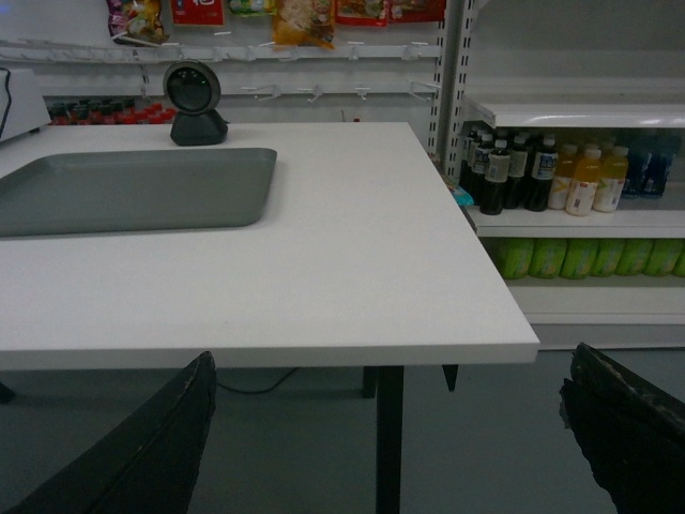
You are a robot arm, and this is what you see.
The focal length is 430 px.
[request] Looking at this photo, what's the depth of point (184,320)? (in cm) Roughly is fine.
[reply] Approx. 33 cm
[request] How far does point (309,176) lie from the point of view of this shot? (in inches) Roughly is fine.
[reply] Approx. 25 in
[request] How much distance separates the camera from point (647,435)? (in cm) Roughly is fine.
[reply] Approx. 7 cm
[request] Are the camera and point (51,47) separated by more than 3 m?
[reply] No
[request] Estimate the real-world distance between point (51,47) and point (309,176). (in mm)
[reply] Approx. 1145 mm
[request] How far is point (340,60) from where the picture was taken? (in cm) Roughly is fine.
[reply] Approx. 129 cm
